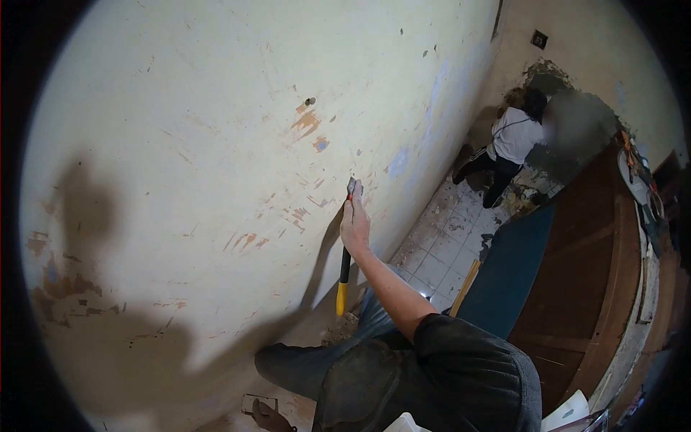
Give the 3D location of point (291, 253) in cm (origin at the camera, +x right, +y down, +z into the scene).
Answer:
(-13.8, 7.4, 44.1)

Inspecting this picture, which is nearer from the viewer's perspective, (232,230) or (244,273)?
(232,230)

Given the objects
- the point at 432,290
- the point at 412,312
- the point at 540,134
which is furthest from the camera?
the point at 432,290

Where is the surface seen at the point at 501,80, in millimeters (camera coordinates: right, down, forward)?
(1492, -1422, 1607)

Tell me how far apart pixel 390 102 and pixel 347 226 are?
0.285m

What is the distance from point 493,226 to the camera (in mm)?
2522

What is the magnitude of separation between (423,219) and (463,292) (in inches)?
39.55

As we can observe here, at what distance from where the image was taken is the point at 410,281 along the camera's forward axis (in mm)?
2366

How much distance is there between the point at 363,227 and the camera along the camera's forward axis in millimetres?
486

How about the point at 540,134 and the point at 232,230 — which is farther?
the point at 540,134

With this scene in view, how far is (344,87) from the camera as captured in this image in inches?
11.00

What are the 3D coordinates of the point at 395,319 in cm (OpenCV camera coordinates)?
(7.8, 20.9, 41.6)

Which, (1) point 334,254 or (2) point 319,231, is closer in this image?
(2) point 319,231

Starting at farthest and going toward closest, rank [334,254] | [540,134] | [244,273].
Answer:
[540,134]
[334,254]
[244,273]

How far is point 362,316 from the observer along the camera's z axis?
65.5 centimetres

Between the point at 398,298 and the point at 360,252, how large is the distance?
0.425ft

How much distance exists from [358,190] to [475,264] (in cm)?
232.7

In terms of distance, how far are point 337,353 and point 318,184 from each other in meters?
0.457

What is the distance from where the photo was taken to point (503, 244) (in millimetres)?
1920

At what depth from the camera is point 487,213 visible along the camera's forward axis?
2.618m

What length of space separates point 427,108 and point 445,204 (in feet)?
7.260

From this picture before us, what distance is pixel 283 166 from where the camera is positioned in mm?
279

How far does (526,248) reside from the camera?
4.857 feet
